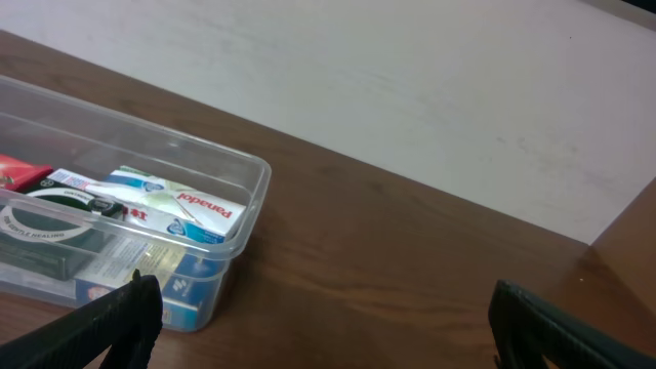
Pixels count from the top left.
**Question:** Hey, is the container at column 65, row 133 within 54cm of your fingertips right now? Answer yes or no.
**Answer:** Yes

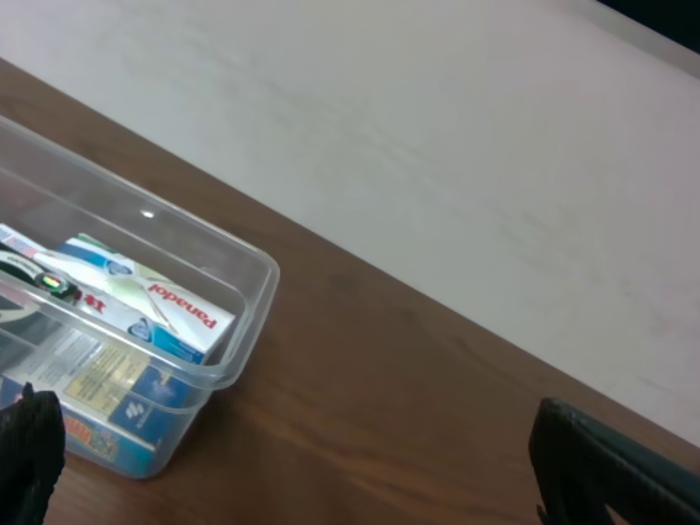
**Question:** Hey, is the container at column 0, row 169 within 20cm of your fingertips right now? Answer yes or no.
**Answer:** No

